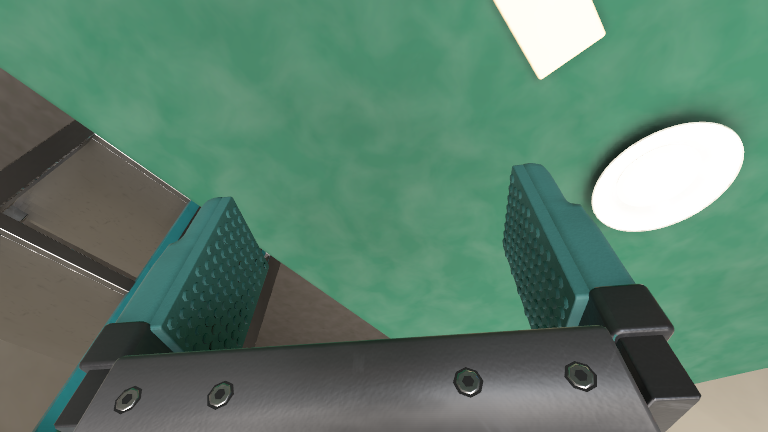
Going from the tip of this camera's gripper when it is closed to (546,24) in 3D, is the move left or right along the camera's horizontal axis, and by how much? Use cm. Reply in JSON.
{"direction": "right", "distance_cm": 11.5}

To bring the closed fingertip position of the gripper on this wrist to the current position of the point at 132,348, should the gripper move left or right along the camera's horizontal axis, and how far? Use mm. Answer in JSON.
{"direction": "left", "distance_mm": 54}

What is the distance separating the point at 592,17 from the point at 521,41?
0.047 metres

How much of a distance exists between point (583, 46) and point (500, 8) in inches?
2.69

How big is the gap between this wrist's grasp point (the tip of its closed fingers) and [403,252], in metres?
0.277

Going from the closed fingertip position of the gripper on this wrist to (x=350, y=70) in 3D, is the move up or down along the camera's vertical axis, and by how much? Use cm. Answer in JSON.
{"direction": "up", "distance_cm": 11.4}

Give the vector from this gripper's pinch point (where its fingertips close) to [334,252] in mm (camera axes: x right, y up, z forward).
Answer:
(-54, -40, 275)

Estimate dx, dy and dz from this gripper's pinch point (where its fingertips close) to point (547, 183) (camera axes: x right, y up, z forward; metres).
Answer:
(0.051, 0.012, -0.028)

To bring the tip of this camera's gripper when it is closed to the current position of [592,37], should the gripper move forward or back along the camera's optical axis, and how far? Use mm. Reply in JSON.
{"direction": "forward", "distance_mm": 117}

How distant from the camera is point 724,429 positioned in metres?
1.420

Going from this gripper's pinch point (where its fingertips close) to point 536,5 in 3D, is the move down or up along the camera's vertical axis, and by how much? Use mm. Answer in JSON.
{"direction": "up", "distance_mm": 143}

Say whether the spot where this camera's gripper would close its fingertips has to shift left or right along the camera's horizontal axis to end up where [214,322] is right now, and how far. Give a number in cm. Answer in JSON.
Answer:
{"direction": "left", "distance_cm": 4.8}

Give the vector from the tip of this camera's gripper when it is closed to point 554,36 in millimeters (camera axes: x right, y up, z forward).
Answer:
(123, 128, 117)

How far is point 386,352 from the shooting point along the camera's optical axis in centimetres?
6.4

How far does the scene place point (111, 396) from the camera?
0.214ft

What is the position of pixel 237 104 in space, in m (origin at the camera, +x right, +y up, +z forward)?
(-0.120, 0.092, 0.290)

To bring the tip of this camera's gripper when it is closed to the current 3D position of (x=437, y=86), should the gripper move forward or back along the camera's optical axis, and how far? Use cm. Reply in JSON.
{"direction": "forward", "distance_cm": 14.7}

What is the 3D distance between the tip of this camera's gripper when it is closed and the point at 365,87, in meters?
0.181

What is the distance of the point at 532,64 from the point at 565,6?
3.9 cm

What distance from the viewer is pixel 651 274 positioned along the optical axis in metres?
0.424
